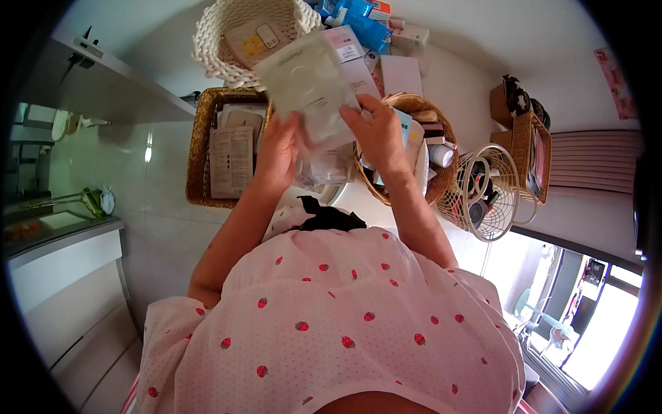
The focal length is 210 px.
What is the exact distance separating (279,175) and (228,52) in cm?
43.2

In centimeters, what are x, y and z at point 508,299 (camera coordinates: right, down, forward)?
(275.9, 143.0, 208.2)

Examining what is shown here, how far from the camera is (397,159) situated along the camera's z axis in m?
0.24

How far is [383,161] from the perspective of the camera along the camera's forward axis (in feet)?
0.81

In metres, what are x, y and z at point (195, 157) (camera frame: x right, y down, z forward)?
(-0.286, -0.105, 0.390)

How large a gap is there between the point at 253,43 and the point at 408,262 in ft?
1.81

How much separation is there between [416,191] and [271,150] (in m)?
0.20

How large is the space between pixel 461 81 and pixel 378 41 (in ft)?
1.04

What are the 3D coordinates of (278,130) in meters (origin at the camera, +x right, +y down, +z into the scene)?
(-0.065, -0.099, 0.266)

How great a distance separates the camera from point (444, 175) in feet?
1.44

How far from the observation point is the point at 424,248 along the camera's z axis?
267mm

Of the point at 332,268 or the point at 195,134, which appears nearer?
the point at 332,268

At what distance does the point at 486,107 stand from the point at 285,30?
656 millimetres

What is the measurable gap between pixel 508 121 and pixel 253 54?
30.66 inches

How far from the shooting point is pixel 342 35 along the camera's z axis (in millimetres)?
366

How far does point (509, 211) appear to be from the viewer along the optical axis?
41.2cm

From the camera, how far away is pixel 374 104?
0.23 m

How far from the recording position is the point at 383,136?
238mm

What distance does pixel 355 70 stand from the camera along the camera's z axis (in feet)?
1.35
